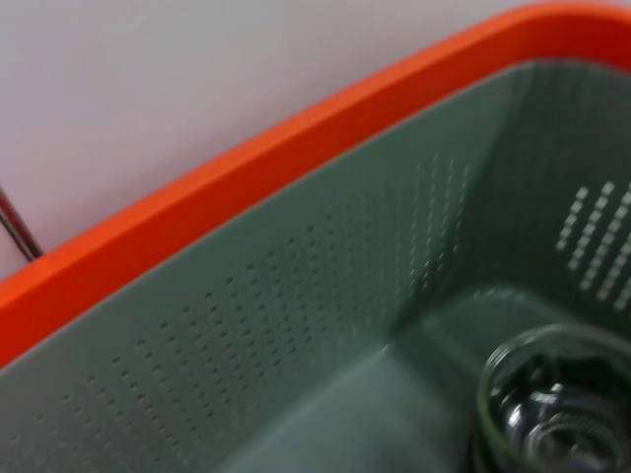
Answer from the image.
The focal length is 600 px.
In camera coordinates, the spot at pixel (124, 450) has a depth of 260 mm.
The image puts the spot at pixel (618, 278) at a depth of 316 mm.
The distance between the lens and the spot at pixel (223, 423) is 302 mm.
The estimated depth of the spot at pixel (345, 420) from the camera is 335 mm.
